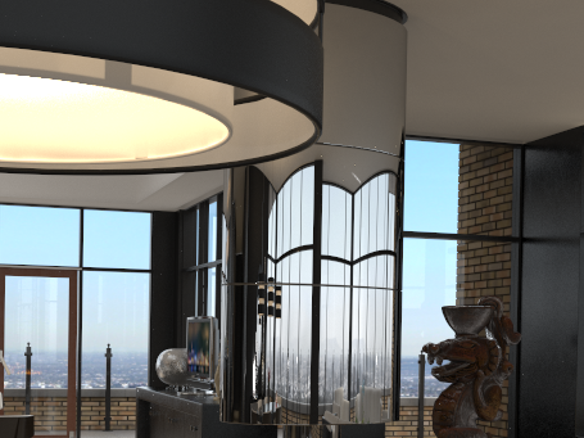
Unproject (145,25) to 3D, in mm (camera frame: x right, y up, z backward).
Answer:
(-88, 116, -710)

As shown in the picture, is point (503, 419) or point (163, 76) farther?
point (503, 419)

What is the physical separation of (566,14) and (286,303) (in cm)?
185

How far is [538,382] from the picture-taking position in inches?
316

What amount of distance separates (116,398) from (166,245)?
1.88m

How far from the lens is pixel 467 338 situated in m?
7.65

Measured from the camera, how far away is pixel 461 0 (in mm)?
5056

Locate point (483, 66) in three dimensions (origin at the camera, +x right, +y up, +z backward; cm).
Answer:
(103, 81, -620)

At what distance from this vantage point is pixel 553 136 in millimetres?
8083

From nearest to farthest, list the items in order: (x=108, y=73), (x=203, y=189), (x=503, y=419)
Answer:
(x=108, y=73) < (x=503, y=419) < (x=203, y=189)

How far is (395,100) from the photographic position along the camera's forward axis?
5.12 meters

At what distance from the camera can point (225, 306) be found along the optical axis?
4.87 meters

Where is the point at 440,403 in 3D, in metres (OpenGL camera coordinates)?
(1.01, -1.25, -7.59)

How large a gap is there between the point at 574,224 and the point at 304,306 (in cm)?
353

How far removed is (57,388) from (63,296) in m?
1.06

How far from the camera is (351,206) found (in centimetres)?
488

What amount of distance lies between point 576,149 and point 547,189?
1.45ft

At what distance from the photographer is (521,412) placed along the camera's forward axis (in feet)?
27.0

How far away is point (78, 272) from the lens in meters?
13.2

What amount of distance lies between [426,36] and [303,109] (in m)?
4.91

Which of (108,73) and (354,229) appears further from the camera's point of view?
(354,229)

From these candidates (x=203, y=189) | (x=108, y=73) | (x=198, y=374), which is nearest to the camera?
(x=108, y=73)

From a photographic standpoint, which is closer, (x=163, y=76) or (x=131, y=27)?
(x=131, y=27)
